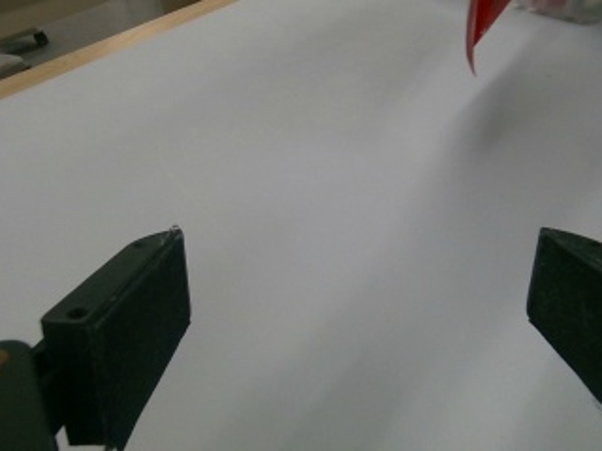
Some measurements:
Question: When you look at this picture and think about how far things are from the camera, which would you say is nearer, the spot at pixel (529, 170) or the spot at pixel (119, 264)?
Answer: spot at pixel (119, 264)

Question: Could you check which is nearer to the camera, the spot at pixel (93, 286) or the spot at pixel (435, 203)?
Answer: spot at pixel (93, 286)

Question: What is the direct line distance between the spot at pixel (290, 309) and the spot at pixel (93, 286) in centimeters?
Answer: 13.3

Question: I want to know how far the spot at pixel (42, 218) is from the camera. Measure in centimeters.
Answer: 25.5

